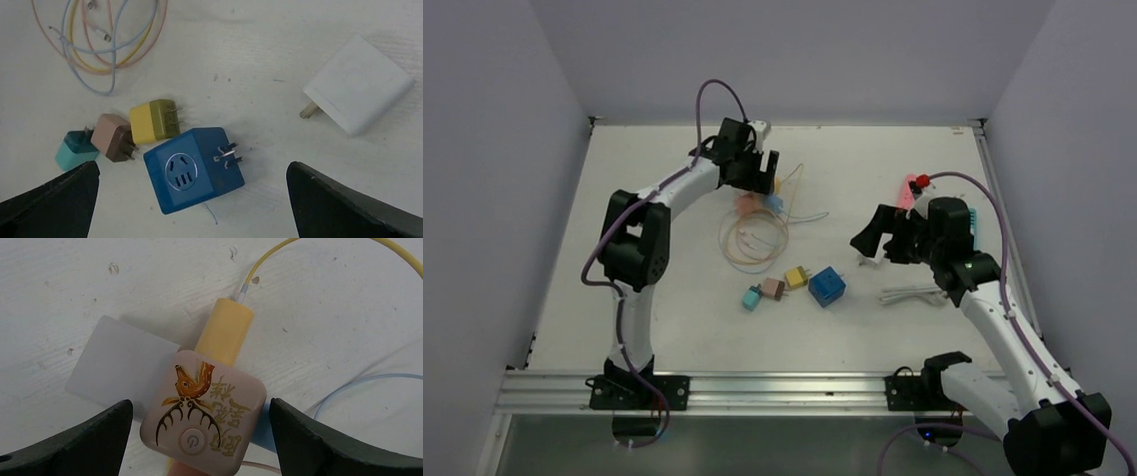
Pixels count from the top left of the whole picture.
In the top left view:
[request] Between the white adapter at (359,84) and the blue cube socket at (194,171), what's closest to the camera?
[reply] the white adapter
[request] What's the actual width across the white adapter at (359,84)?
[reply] about 5.5 centimetres
